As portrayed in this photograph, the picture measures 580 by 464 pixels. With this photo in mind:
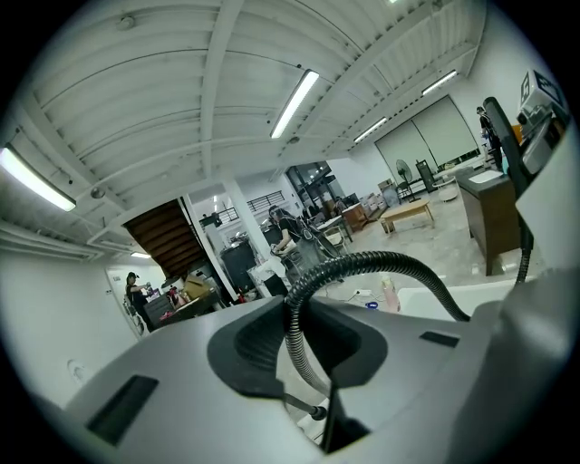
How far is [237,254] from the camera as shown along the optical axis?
8.147 feet

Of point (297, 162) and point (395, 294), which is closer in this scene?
point (395, 294)

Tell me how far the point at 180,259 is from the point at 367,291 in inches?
164.47

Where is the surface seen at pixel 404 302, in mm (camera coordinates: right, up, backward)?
(542, -331, -488)

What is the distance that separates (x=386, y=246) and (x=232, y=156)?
10.821 feet

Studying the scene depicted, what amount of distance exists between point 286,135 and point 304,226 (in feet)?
6.401

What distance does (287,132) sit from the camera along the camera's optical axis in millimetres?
2399

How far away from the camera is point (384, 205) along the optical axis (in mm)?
4542

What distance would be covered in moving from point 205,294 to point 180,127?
2204mm

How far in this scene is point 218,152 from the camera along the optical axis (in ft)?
6.550

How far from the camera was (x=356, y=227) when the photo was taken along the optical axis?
13.219 feet

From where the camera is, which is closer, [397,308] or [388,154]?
[397,308]

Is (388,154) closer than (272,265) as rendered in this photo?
No

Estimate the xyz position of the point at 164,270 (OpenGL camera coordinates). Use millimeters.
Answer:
(-3393, -1042, -2866)

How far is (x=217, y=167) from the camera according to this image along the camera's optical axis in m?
2.360

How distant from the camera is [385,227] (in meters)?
2.610

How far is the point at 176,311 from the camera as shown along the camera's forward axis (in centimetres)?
129.5

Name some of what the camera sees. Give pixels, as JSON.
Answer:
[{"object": "hose", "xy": [362, 265]}]
